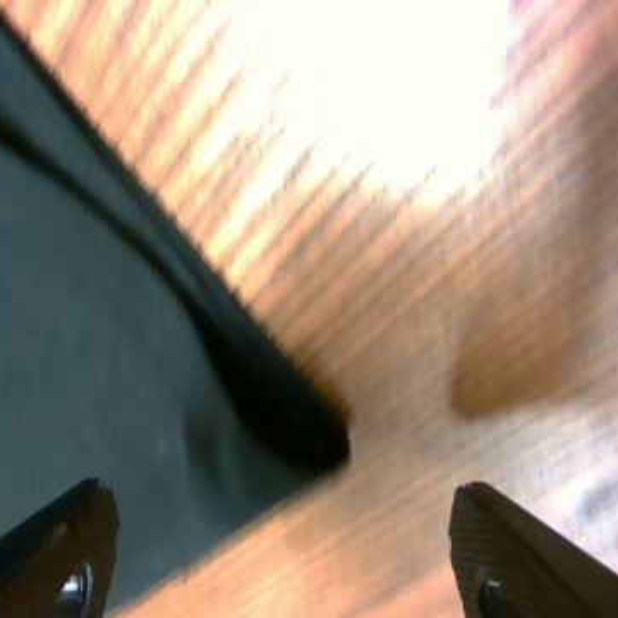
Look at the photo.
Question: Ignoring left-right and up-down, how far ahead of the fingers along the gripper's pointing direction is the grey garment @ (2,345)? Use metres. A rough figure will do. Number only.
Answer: 0.06

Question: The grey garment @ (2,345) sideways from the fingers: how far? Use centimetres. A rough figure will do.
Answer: 8 to the left

